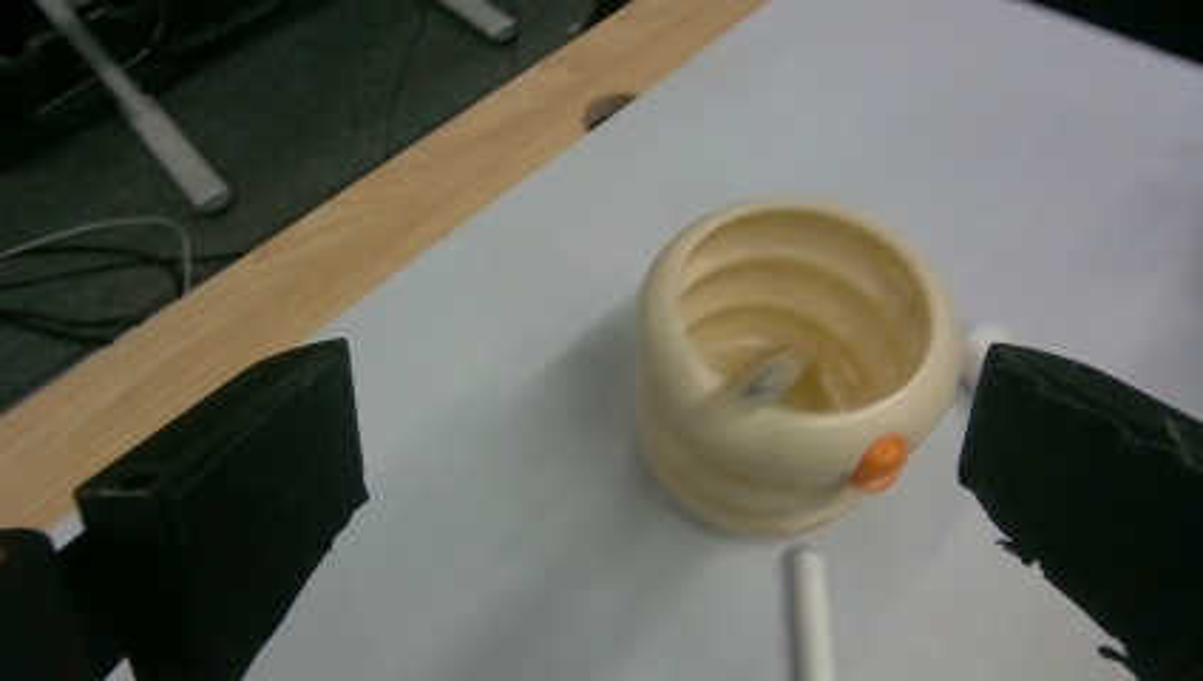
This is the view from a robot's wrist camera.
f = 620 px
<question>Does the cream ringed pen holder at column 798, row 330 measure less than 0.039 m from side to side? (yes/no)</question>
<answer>no</answer>
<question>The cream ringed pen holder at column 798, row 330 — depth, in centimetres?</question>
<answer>about 26.3 cm</answer>
